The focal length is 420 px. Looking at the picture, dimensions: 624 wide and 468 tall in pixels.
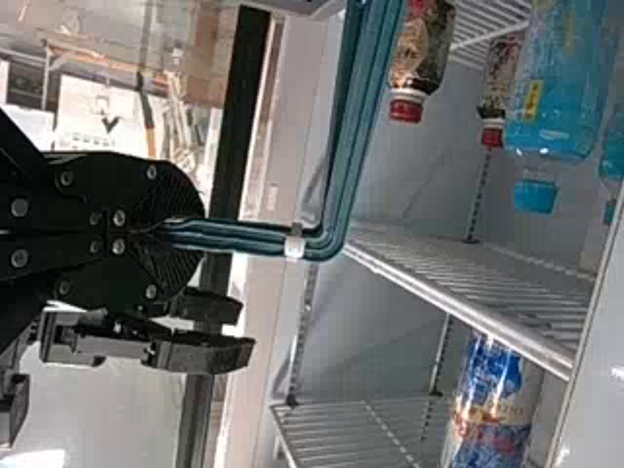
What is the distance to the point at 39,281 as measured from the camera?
13.0 centimetres

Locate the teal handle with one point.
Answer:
[346,156]

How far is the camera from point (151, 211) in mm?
166

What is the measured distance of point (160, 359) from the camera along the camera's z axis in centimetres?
24.6

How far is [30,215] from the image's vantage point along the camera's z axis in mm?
119

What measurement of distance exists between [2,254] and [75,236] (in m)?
0.027

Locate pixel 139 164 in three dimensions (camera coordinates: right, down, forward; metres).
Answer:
(-0.064, -0.026, 0.160)

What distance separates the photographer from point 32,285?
12.8cm

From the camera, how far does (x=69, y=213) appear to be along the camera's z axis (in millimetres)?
132

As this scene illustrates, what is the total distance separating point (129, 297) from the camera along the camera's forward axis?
0.160 meters

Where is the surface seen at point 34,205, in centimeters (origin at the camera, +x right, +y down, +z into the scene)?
(-7.6, -0.8, 12.0)

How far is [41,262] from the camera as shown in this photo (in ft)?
0.398
